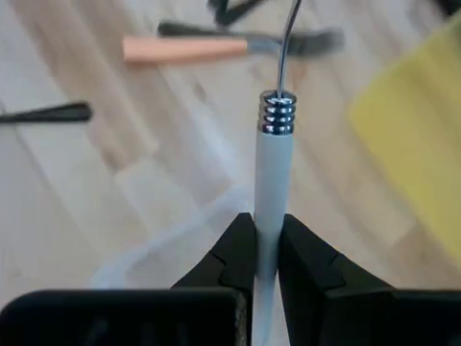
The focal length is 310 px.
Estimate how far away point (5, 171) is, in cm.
23.8
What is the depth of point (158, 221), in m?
0.253
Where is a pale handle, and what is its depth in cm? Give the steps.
Location: (145, 49)
Edge pixels: (123, 49), (247, 51)
Span in pixels = sqrt((247 - 123)^2 + (51 - 49)^2) = 124 px
Real span: about 11.3 cm
Distance from the camera = focal length * real span / span in pixels = 310 * 11.3 / 124 = 28.2 cm
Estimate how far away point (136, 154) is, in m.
0.260
